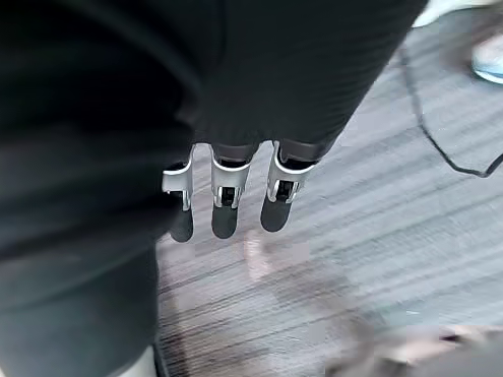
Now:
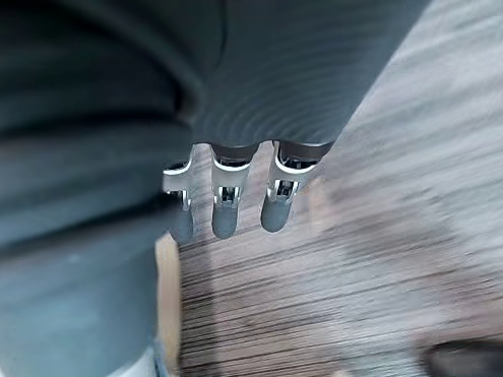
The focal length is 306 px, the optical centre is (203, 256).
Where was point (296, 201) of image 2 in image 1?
[236, 253]
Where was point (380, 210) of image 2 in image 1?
[297, 263]
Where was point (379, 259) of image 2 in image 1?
[298, 303]
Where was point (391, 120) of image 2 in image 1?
[303, 183]
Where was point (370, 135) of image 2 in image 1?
hidden
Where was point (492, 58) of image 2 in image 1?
[377, 129]
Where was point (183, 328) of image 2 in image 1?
hidden
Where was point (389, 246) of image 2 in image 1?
[305, 293]
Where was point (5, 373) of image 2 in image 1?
on the gripper
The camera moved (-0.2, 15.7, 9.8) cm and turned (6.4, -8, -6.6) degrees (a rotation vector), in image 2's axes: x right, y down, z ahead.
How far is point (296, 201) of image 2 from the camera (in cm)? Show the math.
Same point in image 1: (236, 253)
Lens distortion: small
Corrected for the turn = (236, 253) rotated by (-6.4, 8, 6.6) degrees = (279, 294)
Shift in y = 294 - 201 = 93 px
Pixels from centre = 294 - 256 = 38 px
Depth = (focal length * move down - pixels from centre * move ahead) / shift = (306 * 15.7 - 38 * 9.8) / 93 = (4804.2 - 372.4) / 93 = 4431.8 / 93 = 47.7 cm
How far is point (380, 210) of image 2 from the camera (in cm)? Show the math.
Same point in image 1: (297, 263)
Lens distortion: small
Corrected for the turn = (297, 263) rotated by (-6.4, 8, 6.6) degrees = (344, 313)
Shift in y = 313 - 210 = 103 px
Pixels from centre = 313 - 256 = 57 px
Depth = (focal length * move down - pixels from centre * move ahead) / shift = (306 * 15.7 - 57 * 9.8) / 103 = (4804.2 - 558.6) / 103 = 4245.6 / 103 = 41.2 cm
